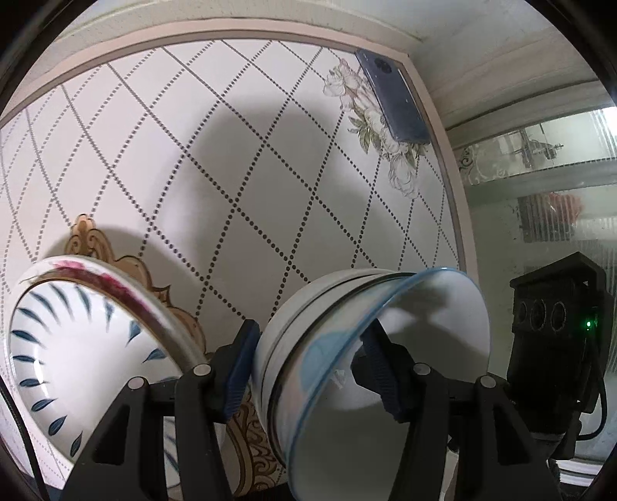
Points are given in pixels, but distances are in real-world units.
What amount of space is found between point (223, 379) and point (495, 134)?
0.487 m

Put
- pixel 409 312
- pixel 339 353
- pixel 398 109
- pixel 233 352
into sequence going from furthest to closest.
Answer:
pixel 398 109, pixel 409 312, pixel 233 352, pixel 339 353

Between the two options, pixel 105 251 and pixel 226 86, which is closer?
pixel 105 251

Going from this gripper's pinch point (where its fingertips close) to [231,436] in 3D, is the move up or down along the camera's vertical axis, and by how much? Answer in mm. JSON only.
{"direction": "down", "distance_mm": 121}

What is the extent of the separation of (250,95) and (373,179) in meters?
0.145

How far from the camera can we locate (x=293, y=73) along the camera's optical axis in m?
0.191

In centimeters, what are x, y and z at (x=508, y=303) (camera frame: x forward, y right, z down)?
(35.6, 41.0, 8.8)

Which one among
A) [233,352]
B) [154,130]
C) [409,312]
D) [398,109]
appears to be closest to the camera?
[233,352]

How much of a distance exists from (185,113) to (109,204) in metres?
0.097

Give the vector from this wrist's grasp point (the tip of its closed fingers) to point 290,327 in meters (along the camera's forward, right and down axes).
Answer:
(-0.043, -0.007, -0.010)

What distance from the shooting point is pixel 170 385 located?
0.219 ft

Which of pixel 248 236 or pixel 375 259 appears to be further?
pixel 375 259

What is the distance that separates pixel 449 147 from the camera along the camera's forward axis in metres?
0.286

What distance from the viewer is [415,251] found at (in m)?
0.244

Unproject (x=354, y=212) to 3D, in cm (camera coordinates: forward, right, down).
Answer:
(21.2, 4.1, -4.5)

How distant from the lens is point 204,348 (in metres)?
0.160

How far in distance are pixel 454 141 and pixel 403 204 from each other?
0.902 ft

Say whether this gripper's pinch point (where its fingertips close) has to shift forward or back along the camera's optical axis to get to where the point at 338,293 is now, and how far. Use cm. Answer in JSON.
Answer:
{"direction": "back", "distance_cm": 4.3}

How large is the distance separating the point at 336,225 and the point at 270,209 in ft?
0.194

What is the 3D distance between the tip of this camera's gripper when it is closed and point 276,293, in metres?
0.060

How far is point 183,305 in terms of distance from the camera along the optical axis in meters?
0.156

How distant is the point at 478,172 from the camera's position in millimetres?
348

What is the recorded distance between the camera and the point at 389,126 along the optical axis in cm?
23.4

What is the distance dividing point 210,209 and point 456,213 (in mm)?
303

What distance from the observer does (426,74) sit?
0.960 ft

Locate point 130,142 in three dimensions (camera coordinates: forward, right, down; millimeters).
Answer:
(135, -148, -98)
